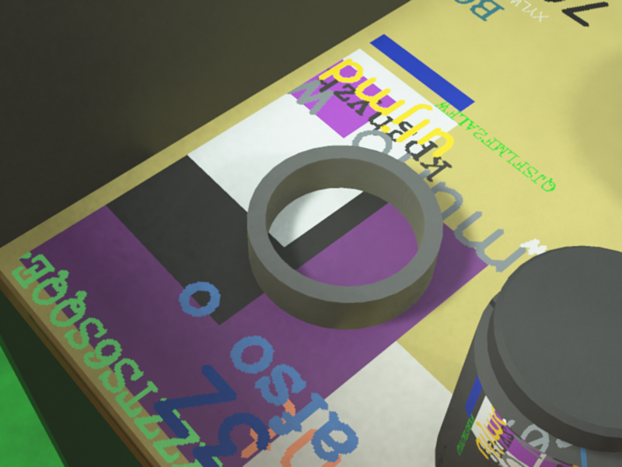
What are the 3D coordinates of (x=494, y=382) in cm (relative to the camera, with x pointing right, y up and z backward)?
(6.0, -4.8, -28.7)

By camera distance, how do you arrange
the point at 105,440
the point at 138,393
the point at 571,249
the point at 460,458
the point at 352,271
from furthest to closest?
the point at 105,440, the point at 352,271, the point at 138,393, the point at 460,458, the point at 571,249

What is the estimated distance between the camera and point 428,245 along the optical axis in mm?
414

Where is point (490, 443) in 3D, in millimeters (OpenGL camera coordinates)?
(61, -71, -298)

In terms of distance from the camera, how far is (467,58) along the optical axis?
0.523 metres

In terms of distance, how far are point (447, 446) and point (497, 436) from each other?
0.055 meters

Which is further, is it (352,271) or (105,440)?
(105,440)

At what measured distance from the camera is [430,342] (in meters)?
0.411

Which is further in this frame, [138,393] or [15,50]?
[138,393]

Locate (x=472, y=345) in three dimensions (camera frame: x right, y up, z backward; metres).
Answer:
(0.055, -0.038, -0.304)

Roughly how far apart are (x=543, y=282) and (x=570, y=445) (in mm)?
52

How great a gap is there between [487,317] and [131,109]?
8.64 inches

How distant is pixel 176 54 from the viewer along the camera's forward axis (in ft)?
1.423

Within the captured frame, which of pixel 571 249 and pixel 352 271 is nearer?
pixel 571 249

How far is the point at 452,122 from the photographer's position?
1.617 feet

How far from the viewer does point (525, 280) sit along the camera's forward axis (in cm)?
29.0

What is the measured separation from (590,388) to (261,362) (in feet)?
0.566

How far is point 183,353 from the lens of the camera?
404 millimetres

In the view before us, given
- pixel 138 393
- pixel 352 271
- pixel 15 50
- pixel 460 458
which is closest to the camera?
pixel 460 458

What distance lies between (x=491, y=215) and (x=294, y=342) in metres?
0.126

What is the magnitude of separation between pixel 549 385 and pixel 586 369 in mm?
14

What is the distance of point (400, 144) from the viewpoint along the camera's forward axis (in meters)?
0.482

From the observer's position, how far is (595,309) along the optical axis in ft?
0.933
